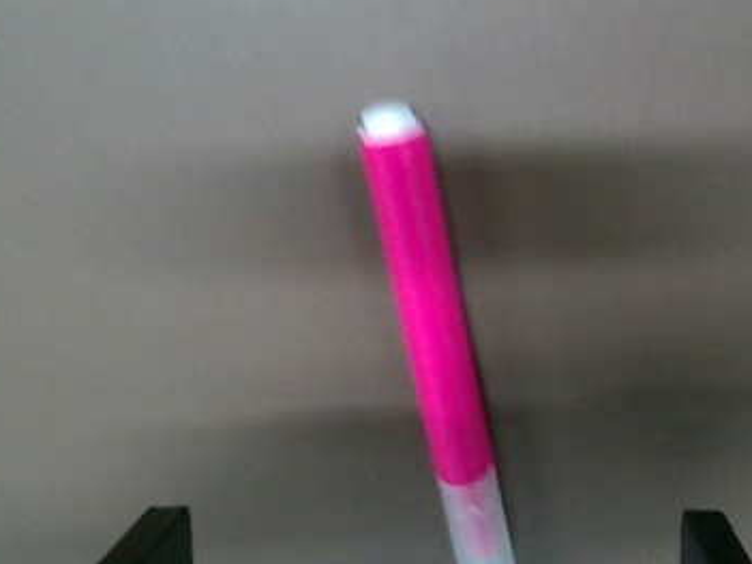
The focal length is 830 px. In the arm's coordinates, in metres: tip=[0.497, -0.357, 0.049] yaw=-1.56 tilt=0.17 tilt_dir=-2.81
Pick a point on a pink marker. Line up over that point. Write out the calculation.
Pink marker: pixel (433, 346)
Spot straight below the gripper: (439, 414)
Offset right in the picture ≈ -0.001 m
Offset up in the picture ≈ 0.019 m
Picture right, in the arm's axes = (cos(yaw), sin(yaw)) = (cos(-1.56), sin(-1.56)) = (0.011, -1.000)
Picture up, in the arm's axes = (-sin(yaw), cos(yaw)) = (1.000, 0.011)
Move = offset right × picture right + offset up × picture up = -0.001 × (0.011, -1.000) + 0.019 × (1.000, 0.011) = (0.019, 0.001) m
Goal = tip + move = (0.497, -0.357) + (0.019, 0.001) = (0.516, -0.356) m
Distance to move = √(0.019² + 0.001²) = 0.019 m
Lined up to begin with (within 0.02 m)? 0.019 < 0.02, so yes
